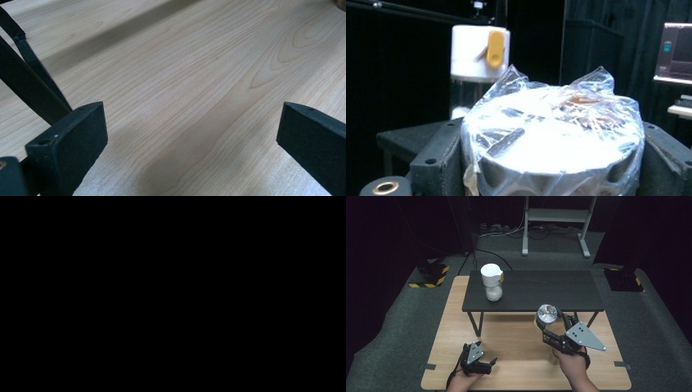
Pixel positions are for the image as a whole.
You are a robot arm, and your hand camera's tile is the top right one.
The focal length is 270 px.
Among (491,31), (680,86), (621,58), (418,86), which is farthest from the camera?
(621,58)

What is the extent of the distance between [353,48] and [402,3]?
0.283m

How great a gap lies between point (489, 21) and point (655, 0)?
1227 millimetres

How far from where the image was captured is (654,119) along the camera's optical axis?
75.43 inches

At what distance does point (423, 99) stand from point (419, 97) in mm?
31

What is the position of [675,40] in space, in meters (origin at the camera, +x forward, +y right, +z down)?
(1.600, 0.934, -0.345)

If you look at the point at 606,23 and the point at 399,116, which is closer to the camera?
the point at 399,116

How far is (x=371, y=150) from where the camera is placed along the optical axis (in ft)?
3.760

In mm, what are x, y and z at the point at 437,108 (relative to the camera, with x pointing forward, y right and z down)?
(1383, -417, 52)

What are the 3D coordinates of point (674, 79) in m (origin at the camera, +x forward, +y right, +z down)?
(1.605, 0.938, -0.111)

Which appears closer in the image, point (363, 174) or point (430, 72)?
point (363, 174)

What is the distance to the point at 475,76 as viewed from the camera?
0.266 meters

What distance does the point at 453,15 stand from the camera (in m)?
1.388

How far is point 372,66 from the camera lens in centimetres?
109.4

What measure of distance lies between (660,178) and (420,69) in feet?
4.280

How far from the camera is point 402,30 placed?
1160mm

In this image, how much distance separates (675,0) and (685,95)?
671mm

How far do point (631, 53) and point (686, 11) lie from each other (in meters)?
0.429

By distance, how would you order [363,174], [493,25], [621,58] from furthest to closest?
[621,58] > [493,25] > [363,174]

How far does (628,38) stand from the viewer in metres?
2.032

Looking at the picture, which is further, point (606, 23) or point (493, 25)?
point (606, 23)

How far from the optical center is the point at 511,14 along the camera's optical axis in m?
1.565

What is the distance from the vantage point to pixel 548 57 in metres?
1.452
